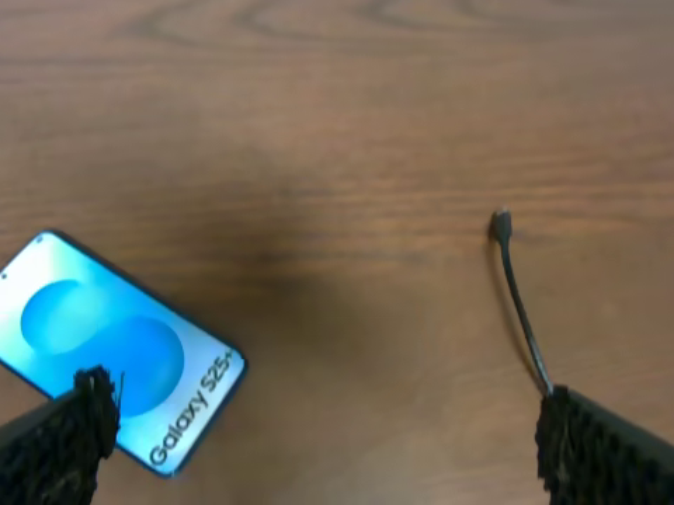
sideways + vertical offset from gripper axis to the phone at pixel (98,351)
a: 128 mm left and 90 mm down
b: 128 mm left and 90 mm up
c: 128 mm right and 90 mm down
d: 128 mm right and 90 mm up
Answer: a
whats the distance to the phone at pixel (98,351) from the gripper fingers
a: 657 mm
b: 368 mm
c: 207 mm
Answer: c
